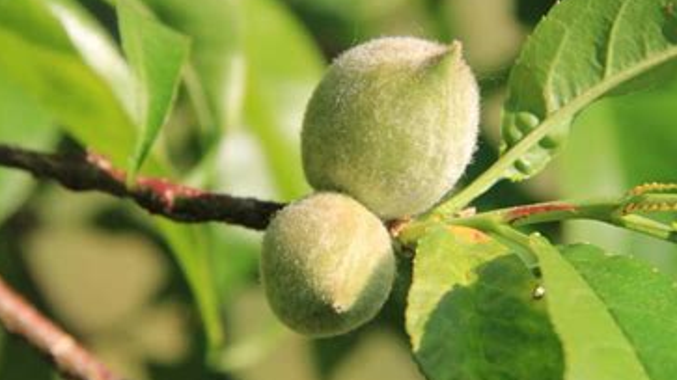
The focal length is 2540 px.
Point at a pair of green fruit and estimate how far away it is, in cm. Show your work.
Pixel: (366, 179)
Edge pixels: (295, 328), (429, 41)
Span in pixels = √((429 − 295)² + (328 − 41)²) = 317 px
True span ≈ 4.6 cm
Distance from the camera = focal length × true span / span in pixels = 2540 × 4.6 / 317 = 36.9 cm
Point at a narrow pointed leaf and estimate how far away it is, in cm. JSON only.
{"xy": [489, 366], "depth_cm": 34.5}
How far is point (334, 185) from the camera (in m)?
0.375
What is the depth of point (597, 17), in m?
0.378
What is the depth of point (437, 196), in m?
0.375
